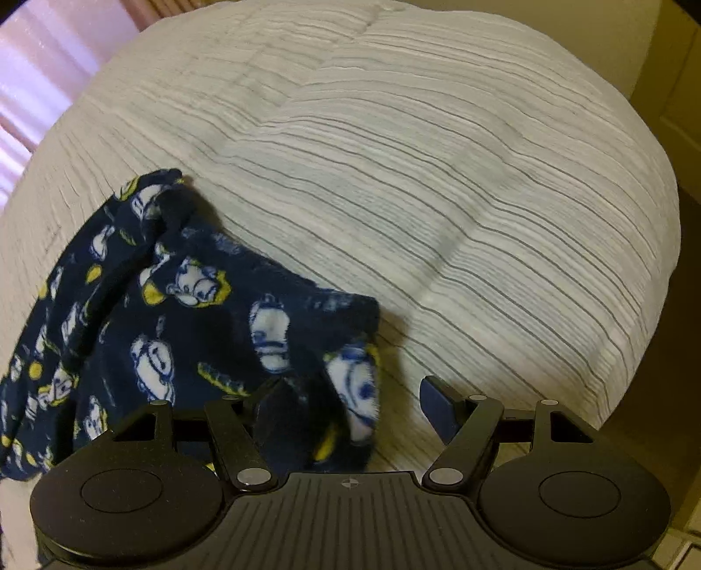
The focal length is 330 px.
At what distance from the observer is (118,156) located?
0.389m

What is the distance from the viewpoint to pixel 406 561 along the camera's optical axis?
0.038m

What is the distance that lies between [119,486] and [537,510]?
80 mm

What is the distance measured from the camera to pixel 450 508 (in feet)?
0.160

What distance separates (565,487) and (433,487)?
2.8 cm

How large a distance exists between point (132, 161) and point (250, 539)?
52.0 cm

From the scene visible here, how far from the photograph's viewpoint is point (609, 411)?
0.144 meters

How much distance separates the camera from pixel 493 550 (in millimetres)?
37

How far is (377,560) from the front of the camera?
0.038m

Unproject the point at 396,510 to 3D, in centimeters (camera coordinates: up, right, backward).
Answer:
(-3.6, 0.7, -5.0)

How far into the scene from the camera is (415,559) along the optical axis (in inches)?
1.49

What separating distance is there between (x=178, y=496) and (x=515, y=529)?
61 mm

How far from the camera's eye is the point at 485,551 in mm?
37

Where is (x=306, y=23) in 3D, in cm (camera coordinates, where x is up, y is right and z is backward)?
(45.4, -8.4, -38.4)

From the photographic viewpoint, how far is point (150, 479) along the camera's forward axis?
0.050 metres

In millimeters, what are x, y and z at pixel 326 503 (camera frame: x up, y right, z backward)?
(-36, -6, -52)
